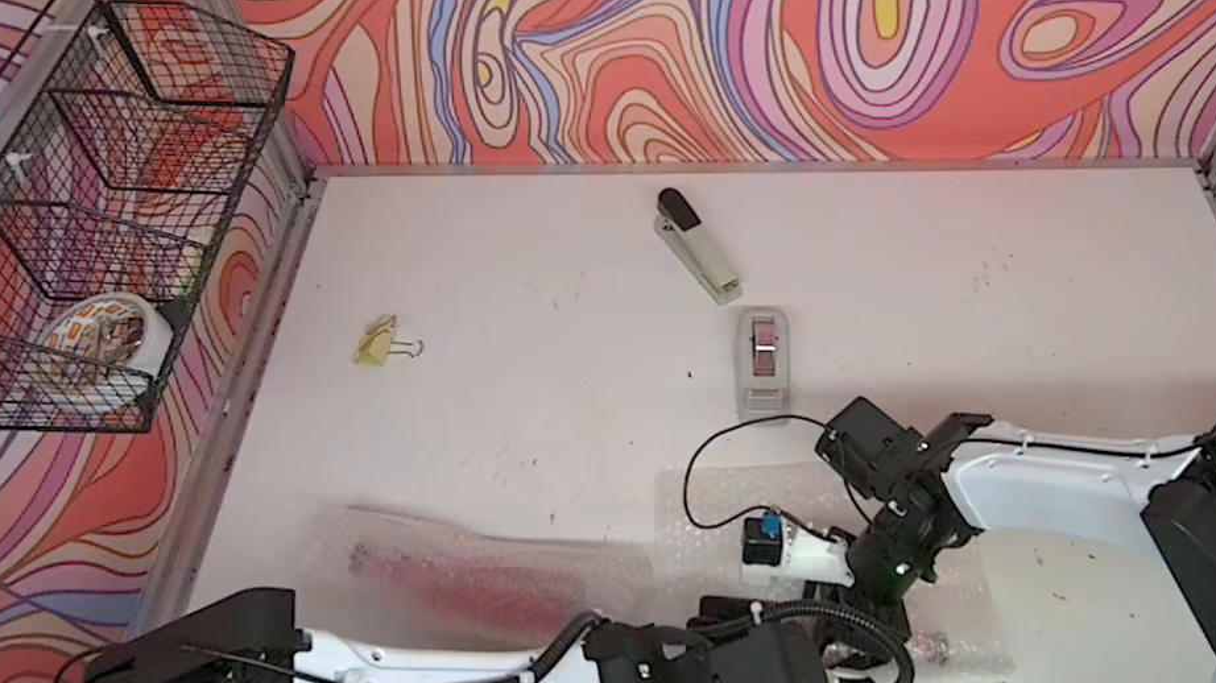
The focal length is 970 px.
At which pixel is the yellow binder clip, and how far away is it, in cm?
(379, 342), 104.0 cm
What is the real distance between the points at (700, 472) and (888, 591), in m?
0.179
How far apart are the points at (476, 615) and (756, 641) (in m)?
0.325
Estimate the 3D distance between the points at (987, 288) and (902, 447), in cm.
40.4
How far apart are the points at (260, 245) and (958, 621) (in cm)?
91.1
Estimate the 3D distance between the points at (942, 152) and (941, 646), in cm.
65.1
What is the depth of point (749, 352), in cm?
100.3
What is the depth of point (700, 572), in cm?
90.9
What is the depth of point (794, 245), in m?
1.146
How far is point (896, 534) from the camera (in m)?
0.760
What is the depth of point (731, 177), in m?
1.265
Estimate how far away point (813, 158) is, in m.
1.261
